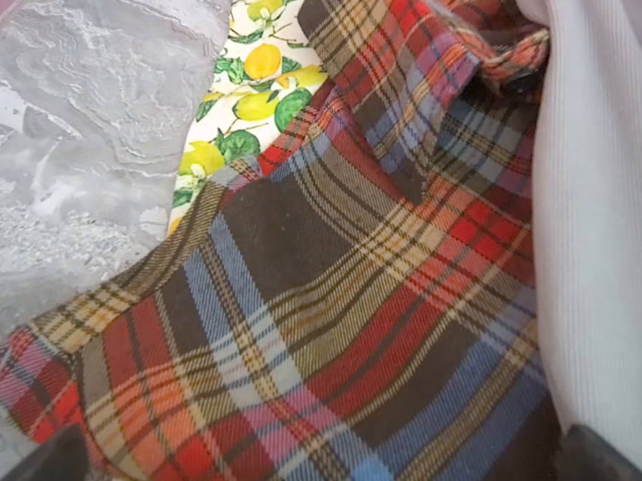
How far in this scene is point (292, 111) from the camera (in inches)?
8.61

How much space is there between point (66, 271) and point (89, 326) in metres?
0.05

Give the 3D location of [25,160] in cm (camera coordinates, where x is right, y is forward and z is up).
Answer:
(-13.5, 22.1, 3.5)

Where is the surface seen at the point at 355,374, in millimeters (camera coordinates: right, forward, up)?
(9, 140, -33)

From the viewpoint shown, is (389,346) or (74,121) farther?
(74,121)

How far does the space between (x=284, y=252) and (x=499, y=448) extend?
0.262ft

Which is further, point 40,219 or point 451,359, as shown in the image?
point 40,219

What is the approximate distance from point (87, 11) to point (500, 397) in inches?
11.83

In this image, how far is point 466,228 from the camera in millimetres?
161

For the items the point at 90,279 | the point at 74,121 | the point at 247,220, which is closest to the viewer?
the point at 247,220

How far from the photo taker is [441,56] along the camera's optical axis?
0.497 ft

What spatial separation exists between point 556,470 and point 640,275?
0.145ft

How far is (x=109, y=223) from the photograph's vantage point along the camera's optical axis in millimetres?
203

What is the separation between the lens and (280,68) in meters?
0.25

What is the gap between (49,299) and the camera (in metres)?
0.18

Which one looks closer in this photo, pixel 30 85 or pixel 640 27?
pixel 640 27

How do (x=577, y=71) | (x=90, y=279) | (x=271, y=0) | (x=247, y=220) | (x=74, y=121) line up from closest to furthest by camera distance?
(x=577, y=71), (x=247, y=220), (x=90, y=279), (x=74, y=121), (x=271, y=0)

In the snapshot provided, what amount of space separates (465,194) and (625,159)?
54mm

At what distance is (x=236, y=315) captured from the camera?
0.502 feet

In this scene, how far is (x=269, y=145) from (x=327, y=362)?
4.01 inches

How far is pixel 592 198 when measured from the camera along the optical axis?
12.1 cm

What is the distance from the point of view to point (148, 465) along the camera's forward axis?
0.432 ft

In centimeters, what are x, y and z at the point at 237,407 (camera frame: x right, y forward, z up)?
(-2.2, 13.7, -4.1)
